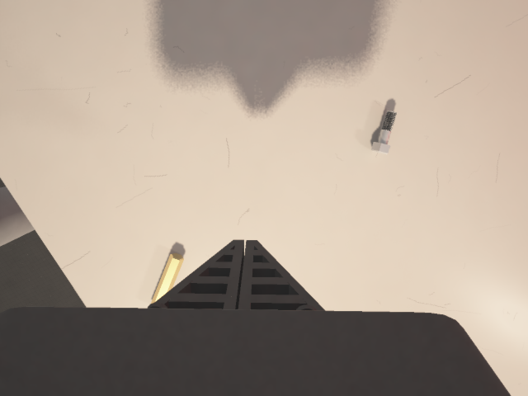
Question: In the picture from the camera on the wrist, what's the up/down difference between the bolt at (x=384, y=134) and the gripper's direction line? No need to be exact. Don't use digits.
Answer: three centimetres up

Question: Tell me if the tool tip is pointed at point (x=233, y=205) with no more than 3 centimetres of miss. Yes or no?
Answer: yes

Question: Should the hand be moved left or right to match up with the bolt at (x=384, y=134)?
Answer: right

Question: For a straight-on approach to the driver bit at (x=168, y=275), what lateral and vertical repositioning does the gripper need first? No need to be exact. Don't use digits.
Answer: five centimetres left / five centimetres down

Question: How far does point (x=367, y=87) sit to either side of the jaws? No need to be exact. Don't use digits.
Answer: seven centimetres right

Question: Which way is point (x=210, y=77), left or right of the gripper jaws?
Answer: left

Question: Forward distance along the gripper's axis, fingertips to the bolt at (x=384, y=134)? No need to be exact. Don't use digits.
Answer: seven centimetres

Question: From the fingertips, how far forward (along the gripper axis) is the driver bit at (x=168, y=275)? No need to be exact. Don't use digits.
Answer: four centimetres

